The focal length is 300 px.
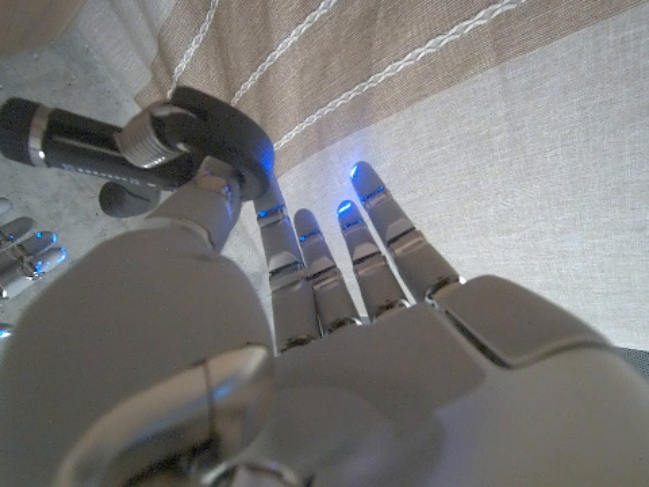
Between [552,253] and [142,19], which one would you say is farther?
[142,19]

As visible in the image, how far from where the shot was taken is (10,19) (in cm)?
46.5

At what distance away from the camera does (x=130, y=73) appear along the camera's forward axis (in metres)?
0.674

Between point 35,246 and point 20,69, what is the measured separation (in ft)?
1.732

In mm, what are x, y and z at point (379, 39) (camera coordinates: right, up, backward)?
(73, 247, -402)

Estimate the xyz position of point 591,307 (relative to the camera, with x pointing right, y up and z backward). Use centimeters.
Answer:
(44.6, -9.9, -48.4)

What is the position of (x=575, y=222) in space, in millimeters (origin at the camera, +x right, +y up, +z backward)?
(359, 27, -419)

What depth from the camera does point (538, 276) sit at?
1.644 feet

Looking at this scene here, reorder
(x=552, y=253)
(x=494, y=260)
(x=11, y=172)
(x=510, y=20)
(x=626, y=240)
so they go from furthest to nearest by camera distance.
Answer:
(x=11, y=172)
(x=494, y=260)
(x=552, y=253)
(x=626, y=240)
(x=510, y=20)

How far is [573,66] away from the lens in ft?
1.058

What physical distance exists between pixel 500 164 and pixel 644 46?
0.542 feet

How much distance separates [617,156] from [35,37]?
2.965 feet

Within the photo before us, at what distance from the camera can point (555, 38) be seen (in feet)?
1.037

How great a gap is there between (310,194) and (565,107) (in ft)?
1.451

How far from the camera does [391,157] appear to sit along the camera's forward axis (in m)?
0.502

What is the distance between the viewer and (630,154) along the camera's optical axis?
0.342 m

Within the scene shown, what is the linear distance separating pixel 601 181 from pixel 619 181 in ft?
0.059

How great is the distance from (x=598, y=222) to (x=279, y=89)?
1.690 feet

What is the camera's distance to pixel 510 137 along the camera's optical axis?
395 millimetres

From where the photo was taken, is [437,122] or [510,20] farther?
[437,122]

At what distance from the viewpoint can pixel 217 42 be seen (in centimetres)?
52.5

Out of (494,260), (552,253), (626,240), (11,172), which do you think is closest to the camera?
(626,240)

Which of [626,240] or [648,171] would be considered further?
[626,240]
